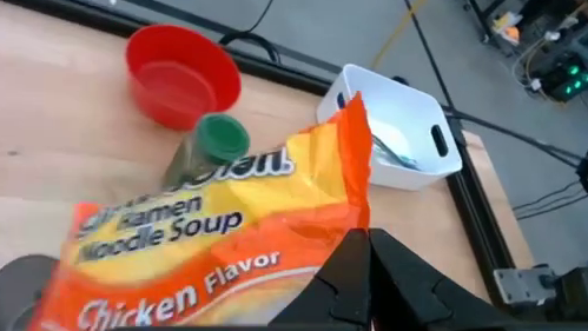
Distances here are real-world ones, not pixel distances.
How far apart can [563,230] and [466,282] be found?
284.4 cm

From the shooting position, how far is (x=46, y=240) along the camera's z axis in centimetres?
30.5

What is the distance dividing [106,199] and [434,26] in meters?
3.708

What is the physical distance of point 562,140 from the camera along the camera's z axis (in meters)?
3.818

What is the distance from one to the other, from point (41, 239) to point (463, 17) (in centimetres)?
465.5

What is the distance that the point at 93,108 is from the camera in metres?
0.381

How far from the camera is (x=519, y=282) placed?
22.00 inches

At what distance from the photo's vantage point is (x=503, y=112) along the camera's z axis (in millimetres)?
3319

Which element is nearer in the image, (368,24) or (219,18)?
(219,18)

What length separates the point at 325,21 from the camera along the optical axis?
2.466 m

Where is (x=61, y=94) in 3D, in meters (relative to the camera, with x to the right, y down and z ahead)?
(-0.214, -0.065, 0.372)

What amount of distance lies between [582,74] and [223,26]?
167.47 inches

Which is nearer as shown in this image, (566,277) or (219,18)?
(566,277)

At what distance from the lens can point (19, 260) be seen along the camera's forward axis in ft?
0.728

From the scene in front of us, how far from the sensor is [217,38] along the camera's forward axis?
185.4 centimetres

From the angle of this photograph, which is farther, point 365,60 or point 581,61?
point 581,61

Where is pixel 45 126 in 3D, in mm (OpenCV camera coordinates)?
(-215, -34, 350)
